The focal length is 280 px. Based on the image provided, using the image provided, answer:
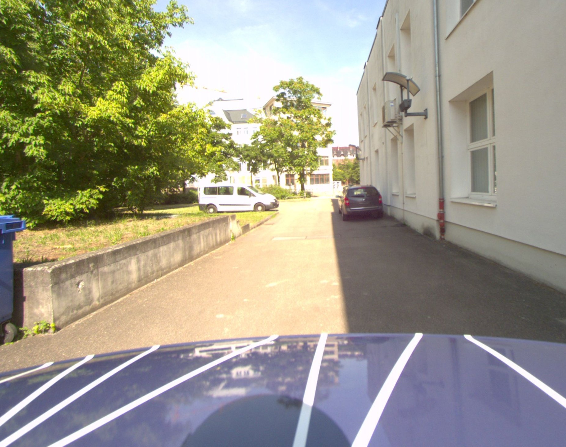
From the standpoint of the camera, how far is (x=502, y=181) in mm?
3939

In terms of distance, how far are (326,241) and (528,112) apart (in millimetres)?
6018

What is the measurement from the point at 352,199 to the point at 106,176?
810 cm

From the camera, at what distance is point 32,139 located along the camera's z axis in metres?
5.76

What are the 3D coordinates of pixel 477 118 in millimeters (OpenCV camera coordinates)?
(4401, -2352, 5518)

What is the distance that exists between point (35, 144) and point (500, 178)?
8.18 m

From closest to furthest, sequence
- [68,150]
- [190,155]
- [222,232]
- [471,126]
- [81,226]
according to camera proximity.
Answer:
1. [471,126]
2. [68,150]
3. [222,232]
4. [81,226]
5. [190,155]

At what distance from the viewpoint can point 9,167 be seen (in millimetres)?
7412

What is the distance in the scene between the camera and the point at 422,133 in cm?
707

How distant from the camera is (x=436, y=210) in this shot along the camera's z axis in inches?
255

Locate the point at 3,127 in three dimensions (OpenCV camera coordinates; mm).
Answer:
(-4705, -1683, 5460)

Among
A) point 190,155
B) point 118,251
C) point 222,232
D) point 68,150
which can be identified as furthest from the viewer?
point 190,155

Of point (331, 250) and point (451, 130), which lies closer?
point (451, 130)

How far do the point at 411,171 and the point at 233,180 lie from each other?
60541 mm

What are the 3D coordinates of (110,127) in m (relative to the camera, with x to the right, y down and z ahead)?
(-3.75, -2.18, 6.72)

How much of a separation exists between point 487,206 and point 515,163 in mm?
1737

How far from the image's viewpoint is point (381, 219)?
37.2ft

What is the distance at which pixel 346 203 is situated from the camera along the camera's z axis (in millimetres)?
11059

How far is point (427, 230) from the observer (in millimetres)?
7245

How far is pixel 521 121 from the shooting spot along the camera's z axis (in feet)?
11.1

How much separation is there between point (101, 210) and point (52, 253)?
4.28 metres

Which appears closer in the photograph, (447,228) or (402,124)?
(447,228)
